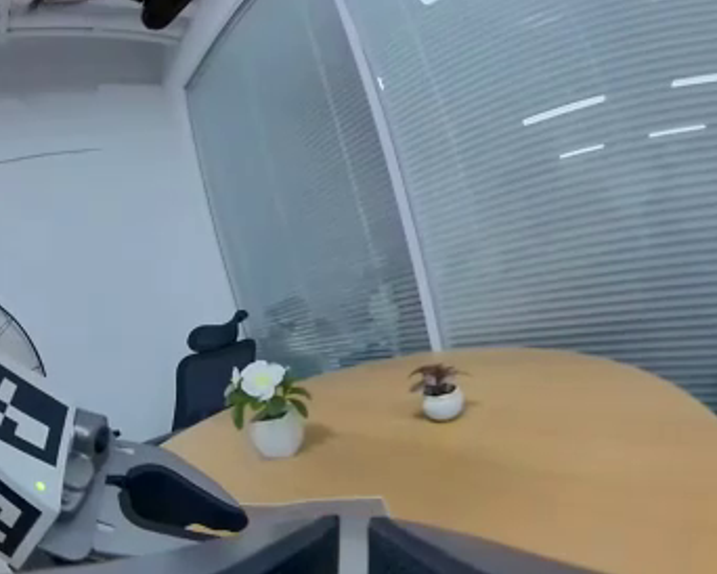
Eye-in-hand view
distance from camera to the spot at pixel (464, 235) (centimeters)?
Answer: 82.1cm
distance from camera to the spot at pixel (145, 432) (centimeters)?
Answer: 124.4cm
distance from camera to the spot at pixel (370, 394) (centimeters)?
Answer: 63.4cm
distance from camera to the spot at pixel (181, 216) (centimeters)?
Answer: 160.1cm
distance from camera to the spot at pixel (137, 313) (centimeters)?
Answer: 136.9cm
